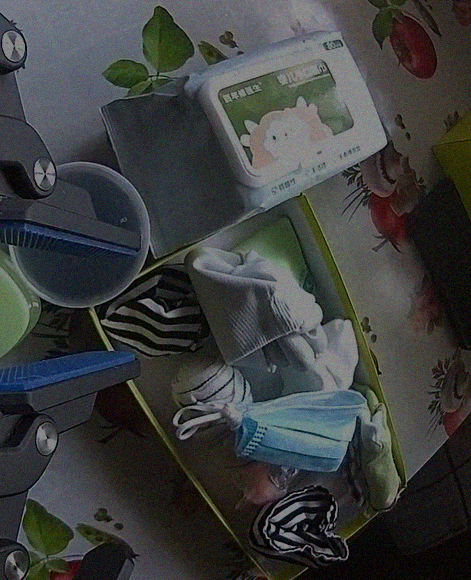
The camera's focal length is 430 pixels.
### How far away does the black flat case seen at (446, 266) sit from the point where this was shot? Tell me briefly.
About 37.0 cm.

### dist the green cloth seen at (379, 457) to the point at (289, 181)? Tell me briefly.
approx 21.3 cm

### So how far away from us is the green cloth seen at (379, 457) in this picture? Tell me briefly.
Approximately 29.4 cm.

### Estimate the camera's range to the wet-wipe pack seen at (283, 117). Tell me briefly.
It's roughly 22.3 cm from the lens.

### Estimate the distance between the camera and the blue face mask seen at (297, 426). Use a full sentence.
The camera is 23.9 cm from the blue face mask seen at (297, 426).

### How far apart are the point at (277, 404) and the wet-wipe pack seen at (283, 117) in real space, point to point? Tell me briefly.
That's roughly 16.3 cm.

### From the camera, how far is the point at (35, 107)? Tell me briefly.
Maybe 23.0 cm.

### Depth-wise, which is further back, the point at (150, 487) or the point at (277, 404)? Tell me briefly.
Looks like the point at (150, 487).

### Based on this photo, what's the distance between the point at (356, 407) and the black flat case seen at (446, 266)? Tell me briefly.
Around 19.2 cm, point to point.

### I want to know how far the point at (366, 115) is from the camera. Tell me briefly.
Depth: 25.2 cm.

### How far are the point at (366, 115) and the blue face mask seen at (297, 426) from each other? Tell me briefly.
roughly 19.9 cm

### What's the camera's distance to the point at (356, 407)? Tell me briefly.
25.9 cm from the camera.

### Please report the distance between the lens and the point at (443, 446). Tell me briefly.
The point at (443, 446) sits about 62.7 cm away.

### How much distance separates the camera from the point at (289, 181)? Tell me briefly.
Roughly 23.4 cm.

